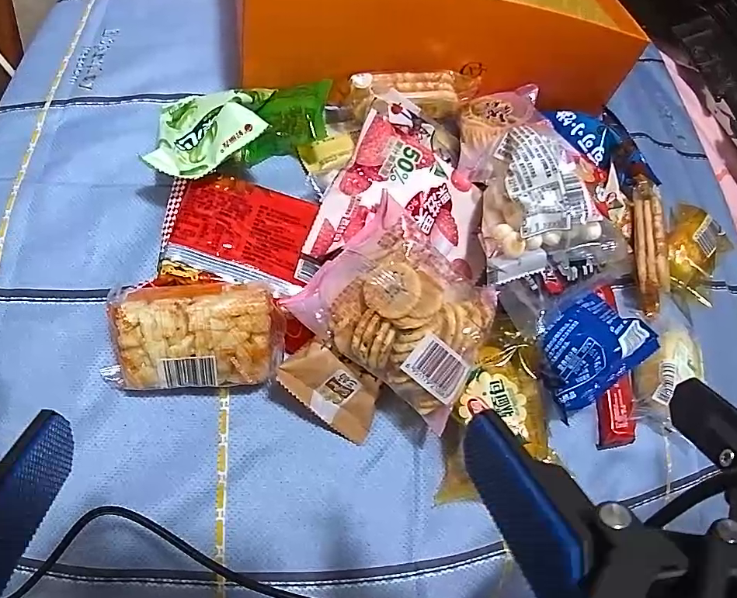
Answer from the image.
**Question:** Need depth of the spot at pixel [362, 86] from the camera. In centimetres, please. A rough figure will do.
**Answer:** Roughly 29 centimetres from the viewpoint.

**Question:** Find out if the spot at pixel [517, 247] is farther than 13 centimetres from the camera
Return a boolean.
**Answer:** True

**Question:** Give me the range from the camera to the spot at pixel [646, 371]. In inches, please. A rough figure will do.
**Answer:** It's 11 inches away.

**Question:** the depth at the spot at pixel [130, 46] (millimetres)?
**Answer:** Looks like 325 millimetres.

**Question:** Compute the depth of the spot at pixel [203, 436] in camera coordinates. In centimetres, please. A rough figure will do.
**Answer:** It's 23 centimetres away.

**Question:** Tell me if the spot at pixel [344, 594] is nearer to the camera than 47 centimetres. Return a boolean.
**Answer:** True

